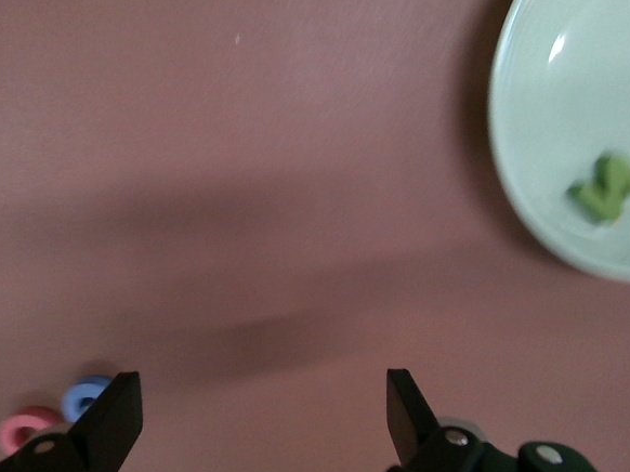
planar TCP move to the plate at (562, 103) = Right 15.3 cm; up 11.6 cm
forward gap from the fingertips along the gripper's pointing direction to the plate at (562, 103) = 6.6 cm
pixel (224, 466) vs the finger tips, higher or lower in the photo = Lower
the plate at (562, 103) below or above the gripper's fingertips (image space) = Above
